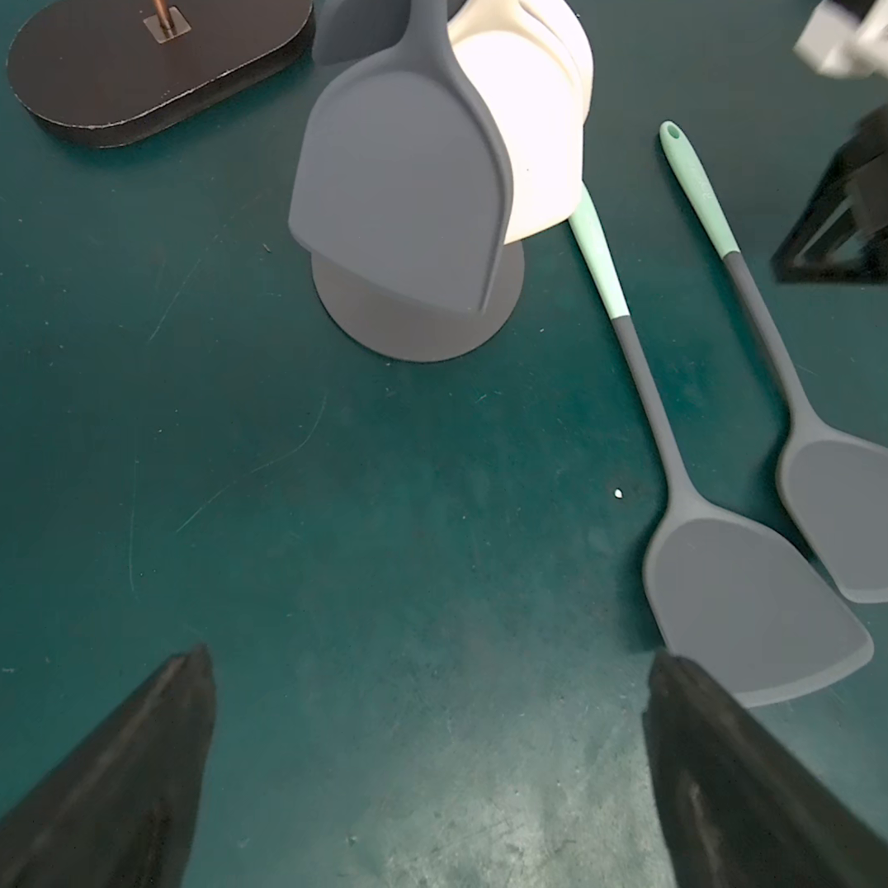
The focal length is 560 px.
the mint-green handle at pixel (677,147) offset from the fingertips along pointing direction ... 36.5 cm.
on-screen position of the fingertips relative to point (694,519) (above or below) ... Below.
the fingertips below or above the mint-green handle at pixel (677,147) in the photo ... Below.
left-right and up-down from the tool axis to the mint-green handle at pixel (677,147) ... Right 18.0 cm, then up 4.5 cm.
